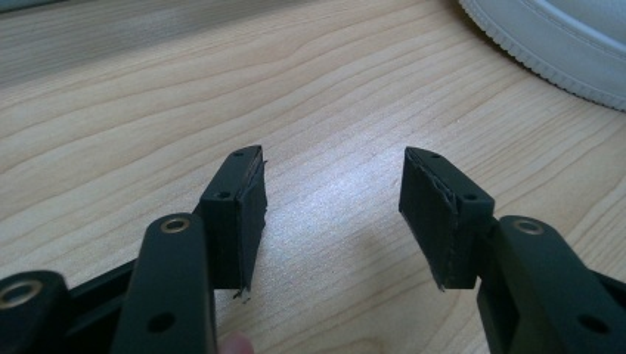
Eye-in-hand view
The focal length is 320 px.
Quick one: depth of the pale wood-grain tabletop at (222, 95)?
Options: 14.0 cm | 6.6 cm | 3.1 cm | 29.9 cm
14.0 cm
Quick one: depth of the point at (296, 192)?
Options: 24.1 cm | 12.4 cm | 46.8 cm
12.4 cm
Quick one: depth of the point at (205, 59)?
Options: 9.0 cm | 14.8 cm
14.8 cm
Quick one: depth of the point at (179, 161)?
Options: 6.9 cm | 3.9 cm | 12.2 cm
12.2 cm
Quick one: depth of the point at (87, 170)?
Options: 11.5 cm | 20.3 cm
11.5 cm
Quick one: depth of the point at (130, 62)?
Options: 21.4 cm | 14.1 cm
14.1 cm
